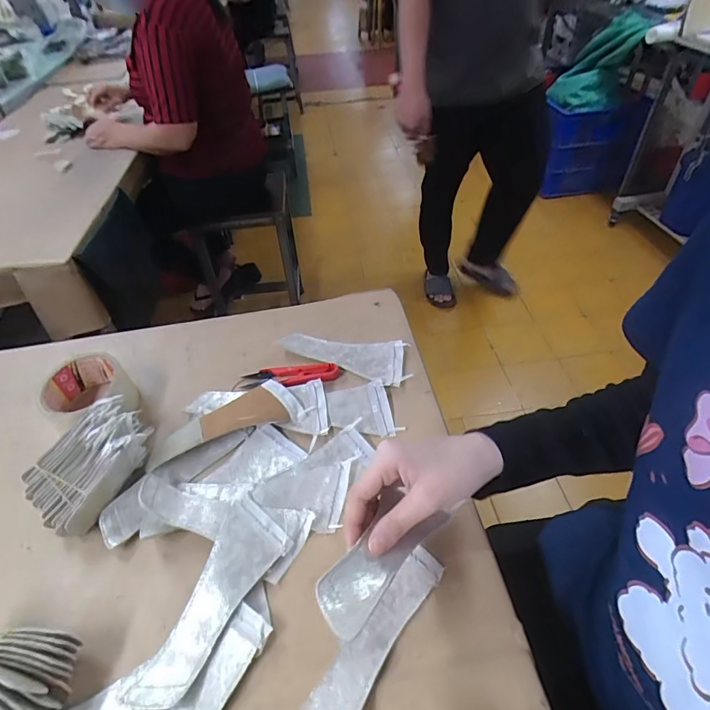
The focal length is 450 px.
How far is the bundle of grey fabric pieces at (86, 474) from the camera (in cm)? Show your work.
Edge pixels: (141, 417), (41, 517)
Actual size ≈ 13.9 cm
Apparent size = √((141 − 41)² + (517 − 417)²) = 141 px
Distance = focal length × actual size / apparent size = 450 × 13.9 / 141 = 44.4 cm
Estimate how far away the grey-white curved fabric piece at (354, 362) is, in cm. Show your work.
Edge pixels: (278, 343), (405, 351)
Actual size ≈ 15.7 cm
Apparent size = √((405 − 278)² + (351 − 343)²) = 127 px
Distance = focal length × actual size / apparent size = 450 × 15.7 / 127 = 55.6 cm
